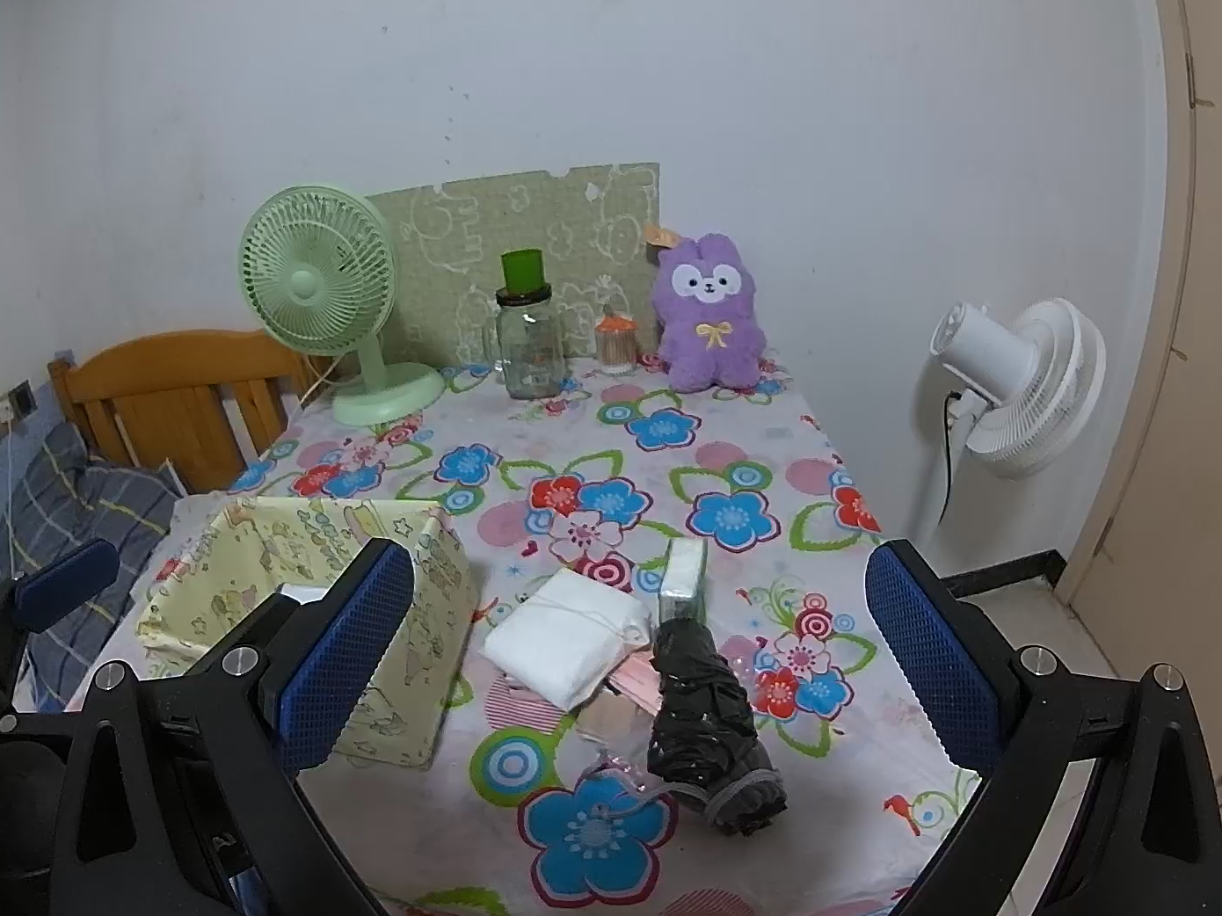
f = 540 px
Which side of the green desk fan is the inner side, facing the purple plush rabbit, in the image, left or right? Right
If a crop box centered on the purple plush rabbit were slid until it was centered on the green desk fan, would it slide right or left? Left
